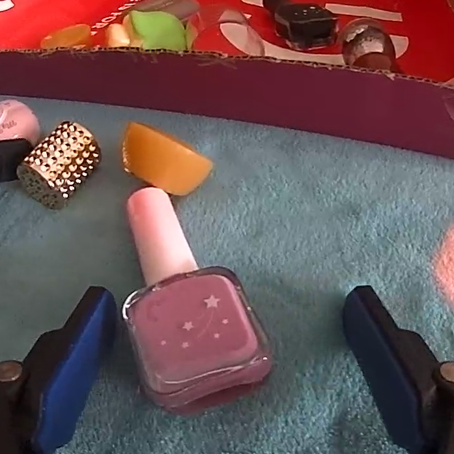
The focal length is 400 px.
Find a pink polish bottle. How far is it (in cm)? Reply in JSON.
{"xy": [198, 340], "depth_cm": 9.6}
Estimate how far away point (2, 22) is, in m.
0.274
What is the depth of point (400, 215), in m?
0.144
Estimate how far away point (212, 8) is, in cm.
29.7
